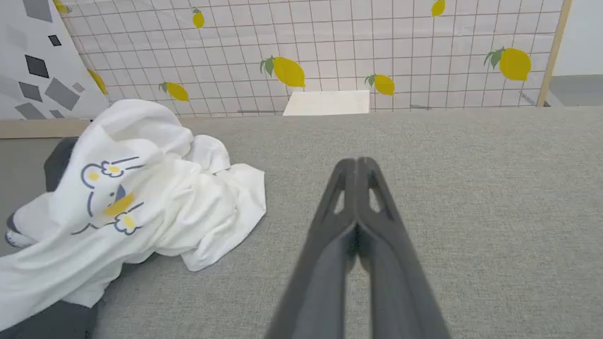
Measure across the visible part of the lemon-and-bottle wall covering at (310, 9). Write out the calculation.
True size ≈ 124.9 cm
Edges: (59, 9), (561, 9)
Size in the image = 561 - 59 = 502 px
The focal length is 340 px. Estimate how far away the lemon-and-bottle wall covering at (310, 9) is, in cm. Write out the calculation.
Distance from the camera = focal length × true size / size in the image = 340 × 124.9 / 502 = 84.6 cm
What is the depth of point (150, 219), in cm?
23.1
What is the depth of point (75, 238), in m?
0.199
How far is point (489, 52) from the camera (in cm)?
86.7
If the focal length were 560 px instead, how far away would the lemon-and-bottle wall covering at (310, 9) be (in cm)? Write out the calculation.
Distance from the camera = focal length × true size / size in the image = 560 × 124.9 / 502 = 139.3 cm
